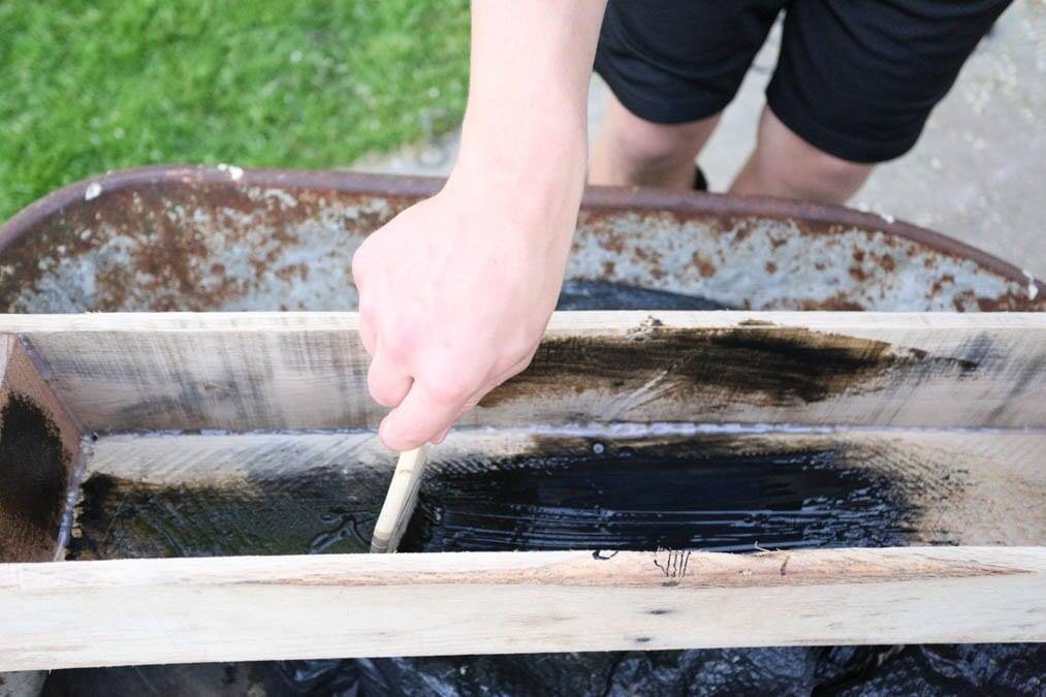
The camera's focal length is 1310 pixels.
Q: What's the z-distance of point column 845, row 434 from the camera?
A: ~71.1 cm
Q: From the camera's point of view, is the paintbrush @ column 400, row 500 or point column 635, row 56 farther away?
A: point column 635, row 56
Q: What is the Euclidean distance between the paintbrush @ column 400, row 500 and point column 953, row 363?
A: ~29.1 cm
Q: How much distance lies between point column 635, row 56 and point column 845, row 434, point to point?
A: ~23.9 cm
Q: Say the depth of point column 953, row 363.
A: ~66.9 cm
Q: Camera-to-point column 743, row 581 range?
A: ~55.7 cm
